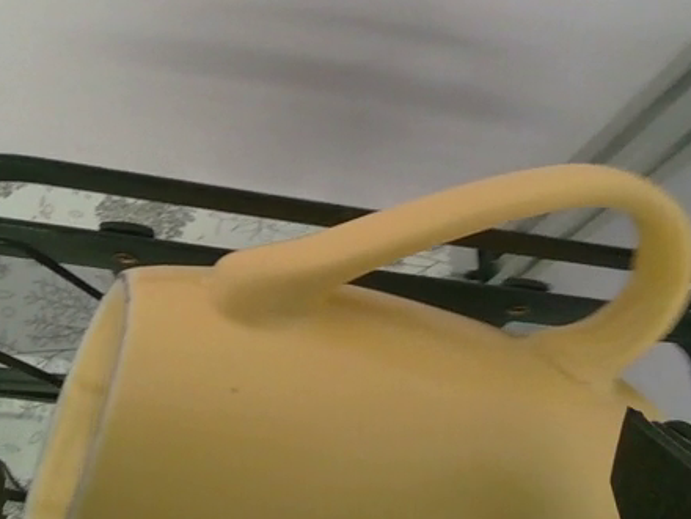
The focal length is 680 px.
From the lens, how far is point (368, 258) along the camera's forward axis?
10.7 cm

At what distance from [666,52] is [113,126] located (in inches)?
10.59

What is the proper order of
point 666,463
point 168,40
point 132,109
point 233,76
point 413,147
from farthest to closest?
point 413,147 → point 132,109 → point 233,76 → point 168,40 → point 666,463

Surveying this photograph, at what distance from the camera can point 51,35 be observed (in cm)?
28.3

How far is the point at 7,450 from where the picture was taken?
0.333 meters

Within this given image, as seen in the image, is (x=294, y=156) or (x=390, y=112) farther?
(x=294, y=156)

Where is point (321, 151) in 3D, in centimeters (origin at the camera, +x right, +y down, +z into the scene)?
(-1.4, -6.0, 37.2)

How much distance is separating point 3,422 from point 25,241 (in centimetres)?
24.1

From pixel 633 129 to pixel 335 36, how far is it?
0.153 meters

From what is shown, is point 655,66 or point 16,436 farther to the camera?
point 16,436

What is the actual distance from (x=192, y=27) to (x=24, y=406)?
20.8 centimetres

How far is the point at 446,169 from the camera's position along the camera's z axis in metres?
0.387

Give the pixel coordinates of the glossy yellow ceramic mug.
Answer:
[333, 379]

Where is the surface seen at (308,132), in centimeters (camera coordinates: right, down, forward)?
(-2.0, -6.7, 35.5)

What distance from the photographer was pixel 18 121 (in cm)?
34.4

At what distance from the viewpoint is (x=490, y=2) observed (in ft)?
0.884

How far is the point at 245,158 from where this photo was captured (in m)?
0.377

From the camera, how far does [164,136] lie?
0.357m
